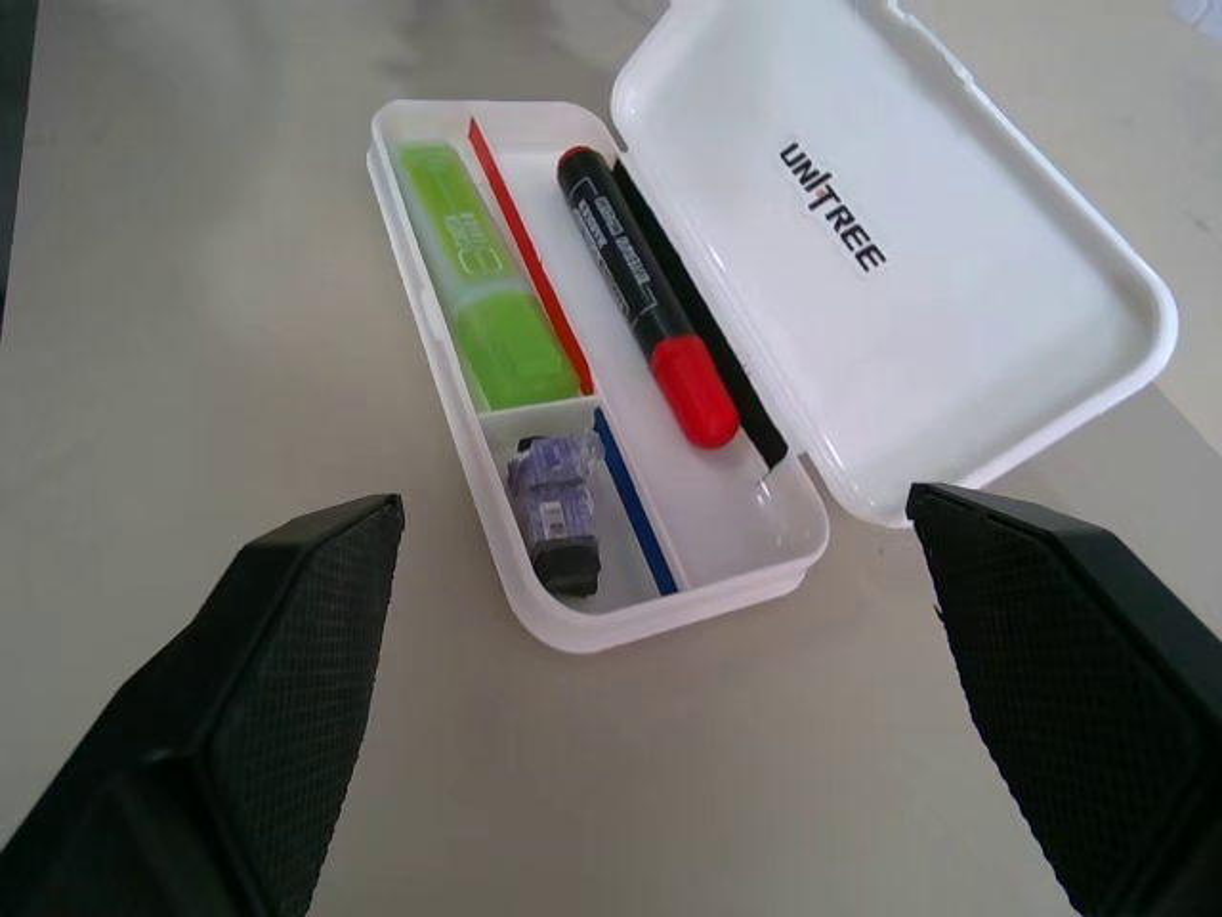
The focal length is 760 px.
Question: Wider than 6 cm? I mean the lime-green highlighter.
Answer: no

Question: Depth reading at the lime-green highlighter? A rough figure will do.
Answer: around 21 cm

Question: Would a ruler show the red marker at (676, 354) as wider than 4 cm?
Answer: no

